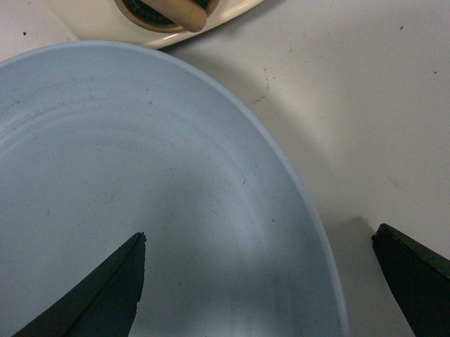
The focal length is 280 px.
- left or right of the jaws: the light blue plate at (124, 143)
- left
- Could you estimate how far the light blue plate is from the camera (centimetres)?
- 13.2 cm
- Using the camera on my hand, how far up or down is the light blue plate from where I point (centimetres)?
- up 1.5 cm
